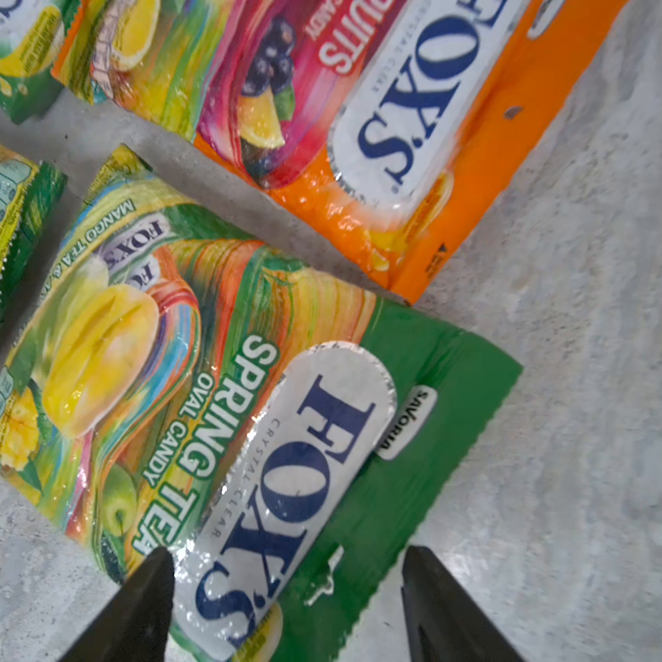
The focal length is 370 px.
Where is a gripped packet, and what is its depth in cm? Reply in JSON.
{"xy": [208, 382], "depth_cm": 11.1}
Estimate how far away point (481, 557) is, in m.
0.133
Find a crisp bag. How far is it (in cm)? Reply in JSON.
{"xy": [3, 37], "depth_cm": 15.0}
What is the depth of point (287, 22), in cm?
11.9
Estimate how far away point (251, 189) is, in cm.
15.7
